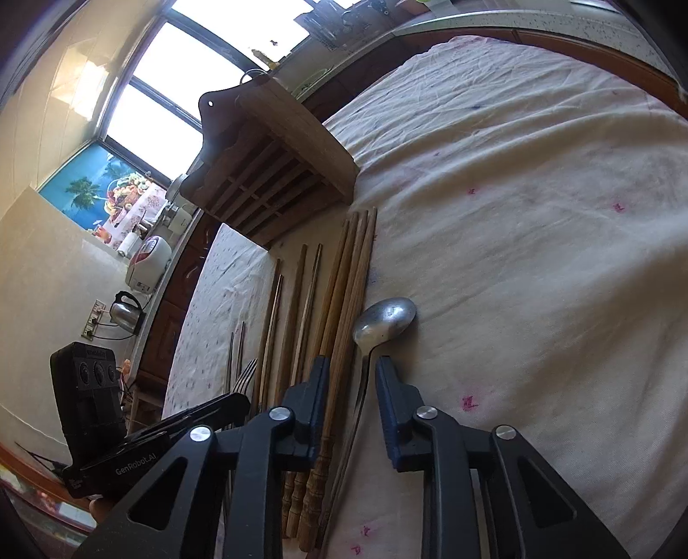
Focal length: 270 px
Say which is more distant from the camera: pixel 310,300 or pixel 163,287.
pixel 163,287
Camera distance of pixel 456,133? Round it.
17 cm
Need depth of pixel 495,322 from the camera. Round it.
10 cm
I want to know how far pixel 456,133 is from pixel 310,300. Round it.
18 cm
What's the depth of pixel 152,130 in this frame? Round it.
149 cm
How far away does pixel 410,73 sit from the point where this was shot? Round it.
32 cm
